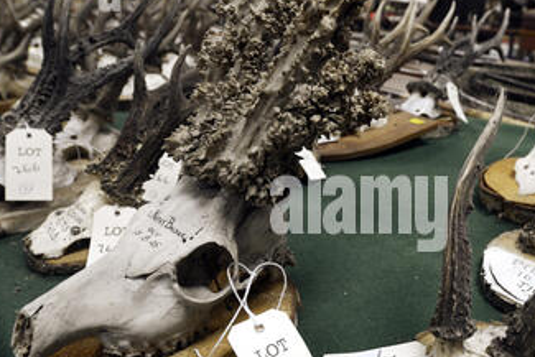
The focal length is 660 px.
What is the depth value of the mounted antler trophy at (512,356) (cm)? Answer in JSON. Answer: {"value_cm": 41.0}
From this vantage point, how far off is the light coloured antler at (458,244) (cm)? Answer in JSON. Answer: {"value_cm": 43.3}
